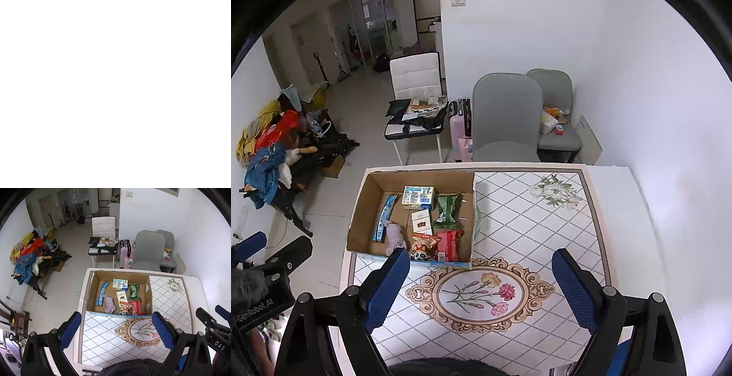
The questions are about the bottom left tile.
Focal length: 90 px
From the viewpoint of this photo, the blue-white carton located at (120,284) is 0.558 meters away.
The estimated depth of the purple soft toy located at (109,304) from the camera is 0.499 meters.
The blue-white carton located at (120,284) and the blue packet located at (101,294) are 0.129 meters apart.
